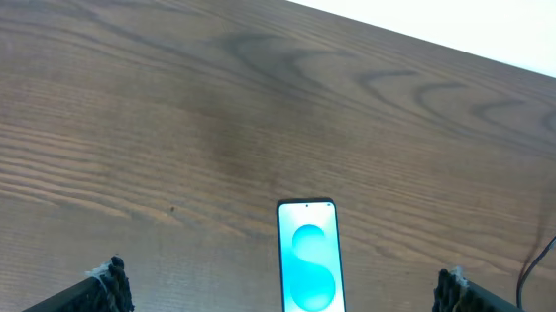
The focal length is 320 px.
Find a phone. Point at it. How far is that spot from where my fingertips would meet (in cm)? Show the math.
Where the fingertips would meet: at (282, 292), depth ≈ 9.5 cm
Phone: at (312, 281), depth ≈ 38.1 cm
Ahead = object depth - fingertip depth = 38.1 - 9.5 = 28.6 cm
Right of the fingertips ≈ 3.3 cm
Down from the fingertips ≈ 8.9 cm
Distance = √(ahead² + right² + down²) = √(28.6² + 3.3² + 8.9²) = 30.1 cm
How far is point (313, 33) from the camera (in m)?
0.475
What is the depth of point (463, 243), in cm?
44.4
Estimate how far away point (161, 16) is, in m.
0.430
